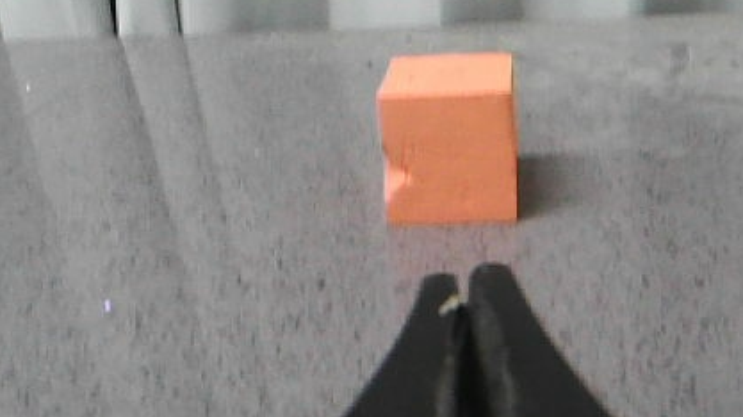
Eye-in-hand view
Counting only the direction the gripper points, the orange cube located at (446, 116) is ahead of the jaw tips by 25.2 centimetres.
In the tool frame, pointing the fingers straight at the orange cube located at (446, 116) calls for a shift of 1.2 centimetres to the left and 6.9 centimetres down.
